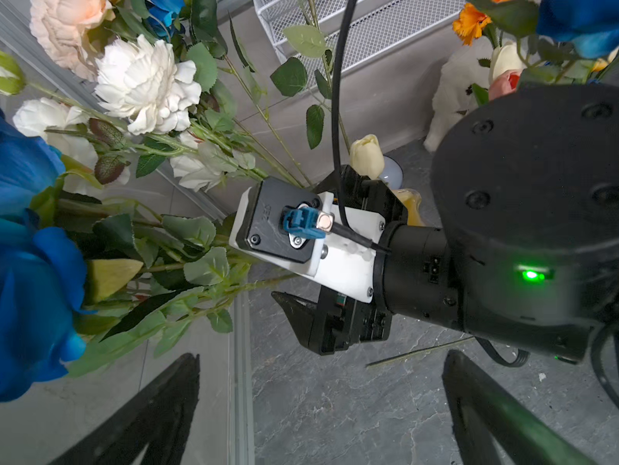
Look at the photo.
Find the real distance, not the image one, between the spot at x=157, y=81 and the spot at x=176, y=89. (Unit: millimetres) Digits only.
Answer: 17
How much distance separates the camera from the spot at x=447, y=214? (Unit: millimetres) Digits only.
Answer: 79
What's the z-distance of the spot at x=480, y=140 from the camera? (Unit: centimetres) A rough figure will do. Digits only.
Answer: 8
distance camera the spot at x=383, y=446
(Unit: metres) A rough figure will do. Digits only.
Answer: 0.41
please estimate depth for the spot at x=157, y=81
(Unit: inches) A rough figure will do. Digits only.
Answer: 8
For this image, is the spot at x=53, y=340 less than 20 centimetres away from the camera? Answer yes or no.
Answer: yes
